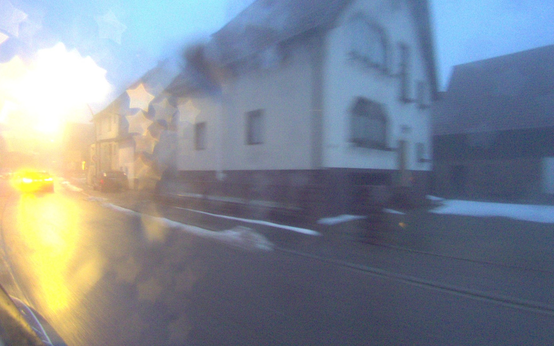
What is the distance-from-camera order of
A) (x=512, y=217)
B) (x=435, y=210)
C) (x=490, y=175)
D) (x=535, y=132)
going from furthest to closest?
(x=490, y=175)
(x=535, y=132)
(x=435, y=210)
(x=512, y=217)

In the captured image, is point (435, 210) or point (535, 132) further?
point (535, 132)

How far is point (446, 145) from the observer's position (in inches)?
702

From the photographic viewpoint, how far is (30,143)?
218 centimetres

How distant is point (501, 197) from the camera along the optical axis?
15897 millimetres

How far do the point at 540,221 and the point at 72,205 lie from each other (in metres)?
18.9

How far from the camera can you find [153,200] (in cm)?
1404

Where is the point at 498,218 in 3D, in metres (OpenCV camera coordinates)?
(7.32, 1.45, 9.96)

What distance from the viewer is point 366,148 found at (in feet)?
34.7

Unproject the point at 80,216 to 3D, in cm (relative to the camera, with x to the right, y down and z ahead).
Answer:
(-715, 154, 1103)

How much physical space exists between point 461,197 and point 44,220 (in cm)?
1993

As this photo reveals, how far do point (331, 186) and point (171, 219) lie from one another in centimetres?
502

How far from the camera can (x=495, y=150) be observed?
1610 centimetres

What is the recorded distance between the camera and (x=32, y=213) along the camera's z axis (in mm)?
11598

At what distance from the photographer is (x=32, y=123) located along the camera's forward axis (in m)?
2.42

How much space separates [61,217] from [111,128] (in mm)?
18602

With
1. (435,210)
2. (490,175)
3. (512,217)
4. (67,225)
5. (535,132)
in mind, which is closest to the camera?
(67,225)

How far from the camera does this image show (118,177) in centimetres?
2063

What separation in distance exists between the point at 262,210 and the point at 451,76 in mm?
6735

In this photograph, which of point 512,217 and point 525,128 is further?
point 525,128

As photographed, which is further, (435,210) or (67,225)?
(435,210)

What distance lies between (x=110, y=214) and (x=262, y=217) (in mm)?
6596

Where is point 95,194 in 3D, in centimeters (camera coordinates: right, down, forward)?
(-1203, 140, 2002)
